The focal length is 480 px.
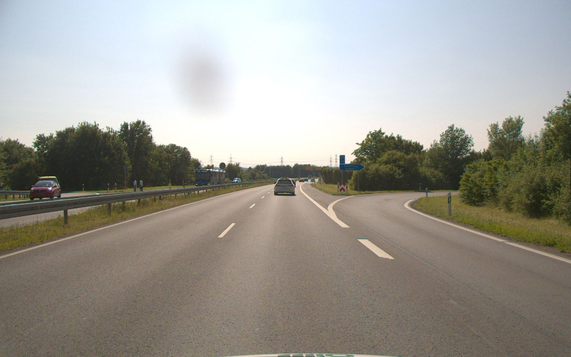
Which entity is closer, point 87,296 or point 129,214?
point 87,296

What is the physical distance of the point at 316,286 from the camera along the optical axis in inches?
271

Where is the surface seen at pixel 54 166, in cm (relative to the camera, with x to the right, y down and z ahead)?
(-3856, -148, 7854)

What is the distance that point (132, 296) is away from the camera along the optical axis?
6.19 m

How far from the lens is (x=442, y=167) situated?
77.2 metres

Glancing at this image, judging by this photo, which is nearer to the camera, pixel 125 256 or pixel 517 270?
pixel 517 270

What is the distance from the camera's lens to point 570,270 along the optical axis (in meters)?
8.53

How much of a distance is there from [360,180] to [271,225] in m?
50.5

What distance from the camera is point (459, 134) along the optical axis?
249ft

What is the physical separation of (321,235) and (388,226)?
3.81 metres

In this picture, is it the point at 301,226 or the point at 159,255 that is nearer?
the point at 159,255

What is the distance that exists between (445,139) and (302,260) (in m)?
71.0

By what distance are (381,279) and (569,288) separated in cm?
274

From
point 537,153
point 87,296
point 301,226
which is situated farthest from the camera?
point 537,153

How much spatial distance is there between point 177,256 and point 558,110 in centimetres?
2576

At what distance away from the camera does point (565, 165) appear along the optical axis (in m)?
22.4

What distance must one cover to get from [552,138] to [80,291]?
26.1 meters

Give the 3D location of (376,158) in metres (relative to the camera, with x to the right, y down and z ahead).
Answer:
(13.39, -2.59, 74.14)

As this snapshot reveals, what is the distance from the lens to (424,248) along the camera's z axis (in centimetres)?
1074

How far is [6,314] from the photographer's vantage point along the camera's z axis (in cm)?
535

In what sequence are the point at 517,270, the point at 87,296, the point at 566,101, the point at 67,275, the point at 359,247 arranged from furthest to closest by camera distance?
the point at 566,101 > the point at 359,247 > the point at 517,270 > the point at 67,275 > the point at 87,296

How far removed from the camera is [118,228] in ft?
46.2

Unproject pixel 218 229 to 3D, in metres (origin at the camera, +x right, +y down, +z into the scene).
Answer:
(-2.11, 1.52, 14.11)
